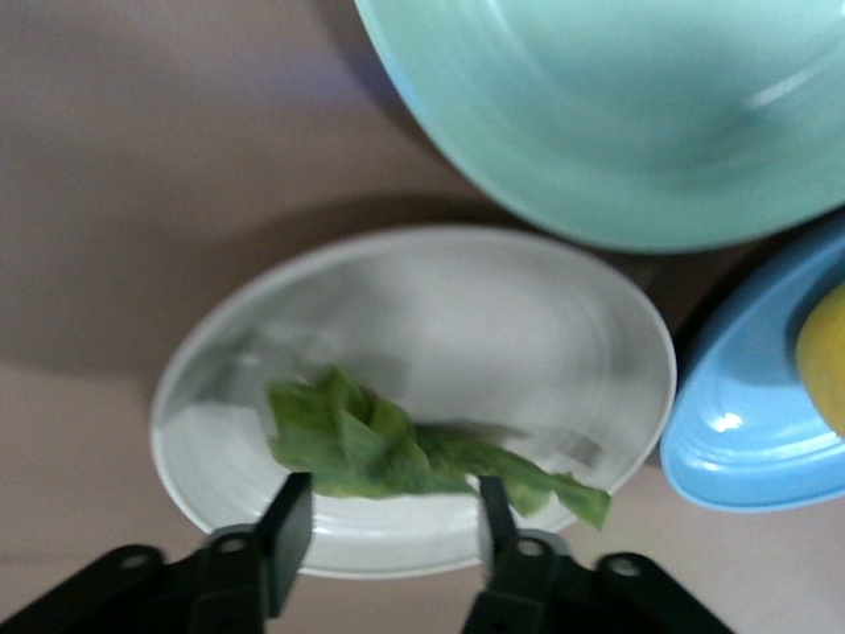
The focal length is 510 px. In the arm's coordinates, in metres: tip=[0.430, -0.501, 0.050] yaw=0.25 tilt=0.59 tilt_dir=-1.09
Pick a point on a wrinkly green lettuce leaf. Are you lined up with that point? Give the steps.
Wrinkly green lettuce leaf: pixel (341, 432)
Going straight down, the gripper lands at: (388, 471)
Offset right in the image ≈ -0.013 m
Offset up in the image ≈ 0.020 m
Image right, in the arm's axes = (cos(yaw), sin(yaw)) = (cos(0.25), sin(0.25)) = (0.969, 0.247)
Image up, in the arm's axes = (-sin(yaw), cos(yaw)) = (-0.247, 0.969)
Move = offset right * image right + offset up * image up = -0.013 * (0.969, 0.247) + 0.020 * (-0.247, 0.969) = (-0.018, 0.016) m
Target = tip + move = (0.430, -0.501) + (-0.018, 0.016) = (0.412, -0.485) m
Distance to move = sqrt((-0.018)^2 + 0.016^2) = 0.024 m
Lined up (within 0.02 m)? 0.024 >= 0.02, so no
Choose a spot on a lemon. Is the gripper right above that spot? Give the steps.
Lemon: pixel (820, 349)
Going straight down, the gripper lands at: (388, 471)
Offset right in the image ≈ 0.173 m
Offset up in the image ≈ 0.017 m
Image right, in the arm's axes = (cos(yaw), sin(yaw)) = (cos(0.25), sin(0.25)) = (0.969, 0.247)
Image up, in the arm's axes = (-sin(yaw), cos(yaw)) = (-0.247, 0.969)
Move = offset right * image right + offset up * image up = 0.173 * (0.969, 0.247) + 0.017 * (-0.247, 0.969) = (0.163, 0.059) m
Target = tip + move = (0.430, -0.501) + (0.163, 0.059) = (0.593, -0.442) m
Distance to move = sqrt(0.163^2 + 0.059^2) = 0.173 m
Lined up (within 0.02 m)? 0.173 >= 0.02, so no
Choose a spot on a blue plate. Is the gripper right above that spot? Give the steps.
Blue plate: pixel (746, 445)
Going straight down, the gripper lands at: (388, 471)
Offset right in the image ≈ 0.188 m
Offset up in the image ≈ -0.067 m (measured parallel to the ground, though from here the point appears above the landing spot)
Image right, in the arm's axes = (cos(yaw), sin(yaw)) = (cos(0.25), sin(0.25)) = (0.969, 0.247)
Image up, in the arm's axes = (-sin(yaw), cos(yaw)) = (-0.247, 0.969)
Move = offset right * image right + offset up * image up = 0.188 * (0.969, 0.247) + (-0.067) * (-0.247, 0.969) = (0.199, -0.018) m
Target = tip + move = (0.430, -0.501) + (0.199, -0.018) = (0.629, -0.519) m
Distance to move = sqrt(0.199^2 + (-0.018)^2) = 0.200 m
Lined up (within 0.02 m)? 0.200 >= 0.02, so no
